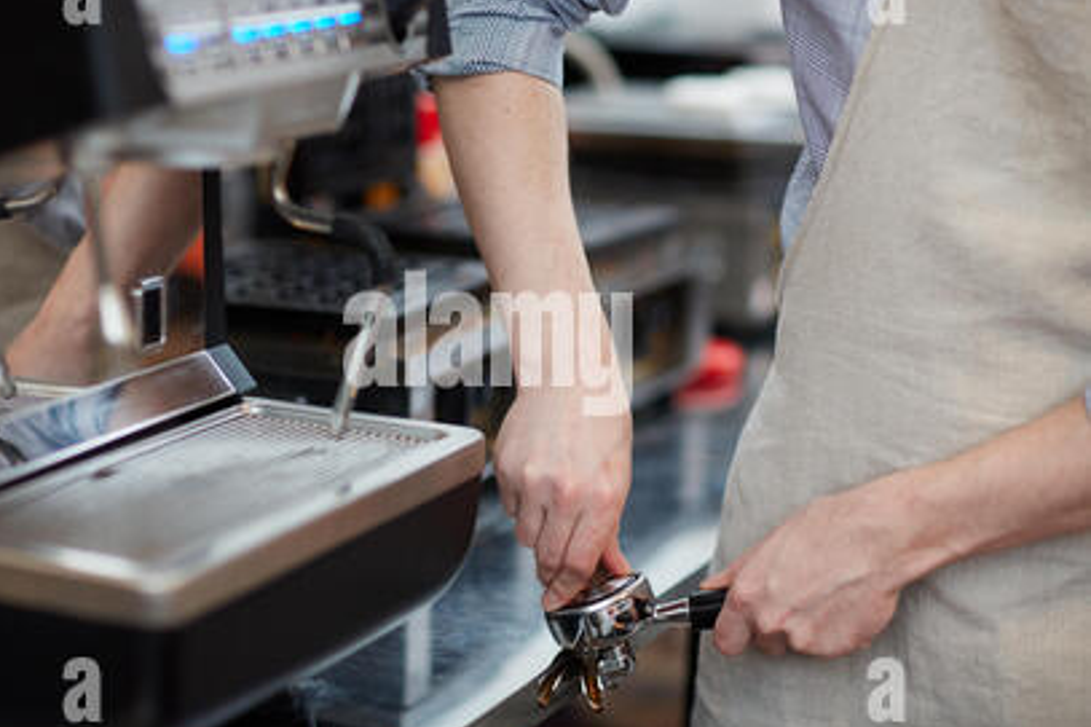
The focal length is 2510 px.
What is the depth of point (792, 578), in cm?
161.7
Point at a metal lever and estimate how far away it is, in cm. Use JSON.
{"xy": [379, 277], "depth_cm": 168.5}
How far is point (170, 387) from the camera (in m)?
1.544
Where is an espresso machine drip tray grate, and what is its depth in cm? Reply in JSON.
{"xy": [188, 489], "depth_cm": 141.2}
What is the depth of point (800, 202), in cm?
170.1
